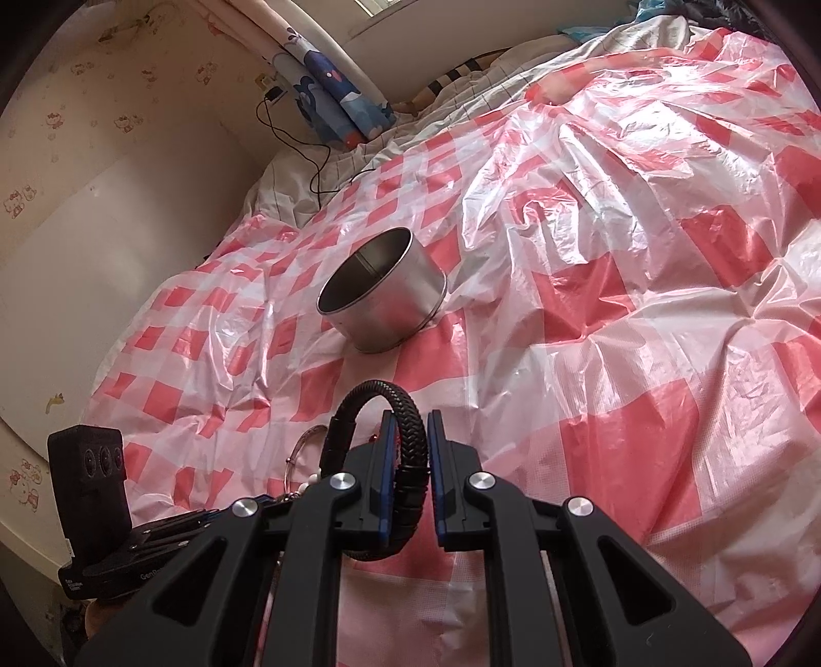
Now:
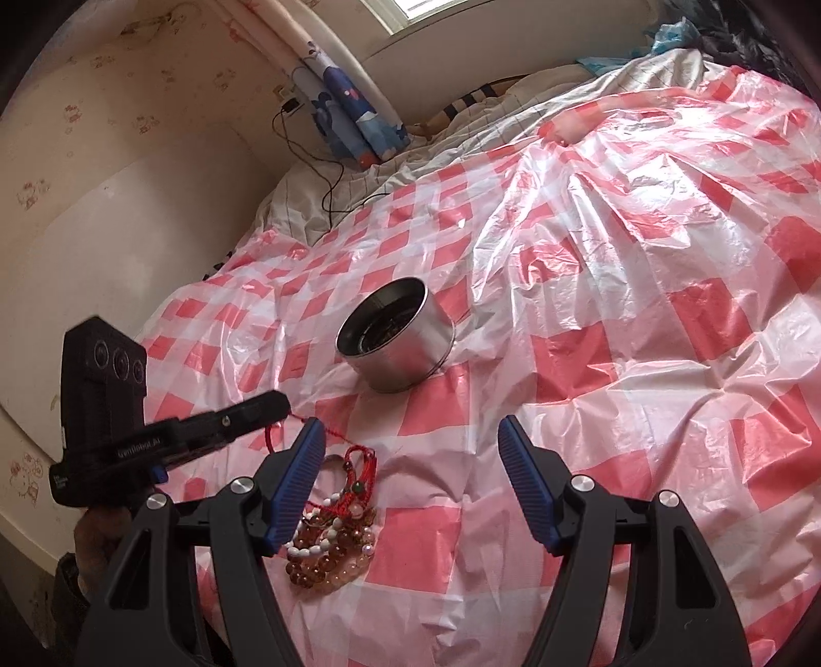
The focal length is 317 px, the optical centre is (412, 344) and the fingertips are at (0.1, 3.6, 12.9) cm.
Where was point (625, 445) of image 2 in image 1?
[660, 376]
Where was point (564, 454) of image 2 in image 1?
[586, 393]
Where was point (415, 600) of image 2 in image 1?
[412, 590]
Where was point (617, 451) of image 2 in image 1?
[652, 383]
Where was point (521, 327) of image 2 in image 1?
[520, 264]
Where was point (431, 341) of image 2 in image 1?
[420, 291]
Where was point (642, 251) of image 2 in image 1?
[644, 182]
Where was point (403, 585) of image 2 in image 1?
[398, 572]
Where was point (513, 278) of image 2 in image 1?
[507, 220]
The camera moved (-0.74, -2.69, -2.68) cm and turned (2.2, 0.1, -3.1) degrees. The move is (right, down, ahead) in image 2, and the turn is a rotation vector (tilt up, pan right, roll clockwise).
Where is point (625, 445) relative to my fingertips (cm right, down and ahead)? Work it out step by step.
Match in image 1: (660, 376)
Lens distortion: too large to triangulate
Depth by eye ≈ 12.0 cm
Right of the camera ≈ 10.1 cm
Down from the camera ≈ 4.8 cm
From the fingertips = (right, down, depth) - fingertips = (10.1, 4.8, 12.0) - (0.1, 3.6, 12.9) = (10.0, 1.2, -0.9) cm
Would the fingertips close on that exact spot? no
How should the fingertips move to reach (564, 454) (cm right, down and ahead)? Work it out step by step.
Match in image 1: (586, 393)
Lens distortion: too large to triangulate
Depth by eye ≈ 13.9 cm
Right of the camera ≈ 7.7 cm
Down from the camera ≈ 5.5 cm
From the fingertips = (right, down, depth) - fingertips = (7.7, 5.5, 13.9) - (0.1, 3.6, 12.9) = (7.6, 1.9, 1.0) cm
Would the fingertips close on that exact spot? no
